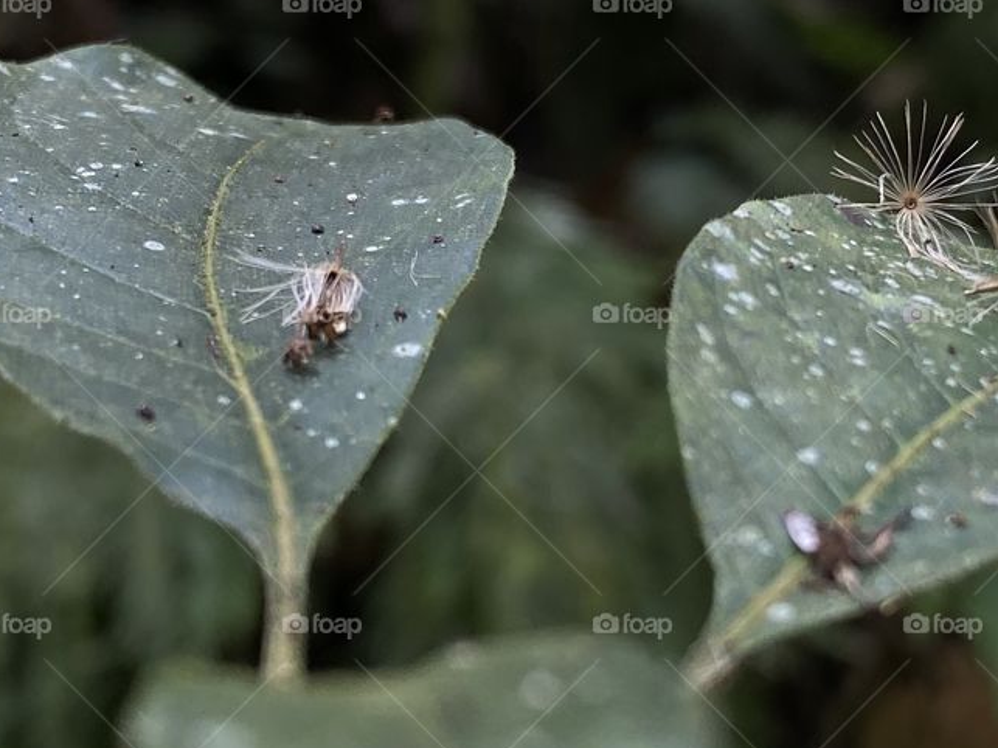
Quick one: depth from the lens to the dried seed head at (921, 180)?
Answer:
19 centimetres
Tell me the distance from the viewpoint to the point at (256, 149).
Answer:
18 centimetres
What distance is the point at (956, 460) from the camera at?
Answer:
16 centimetres
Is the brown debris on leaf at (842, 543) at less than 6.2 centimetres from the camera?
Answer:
no
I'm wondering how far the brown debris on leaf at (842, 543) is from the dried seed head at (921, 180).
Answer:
5 centimetres
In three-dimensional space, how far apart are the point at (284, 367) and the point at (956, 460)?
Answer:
5 centimetres
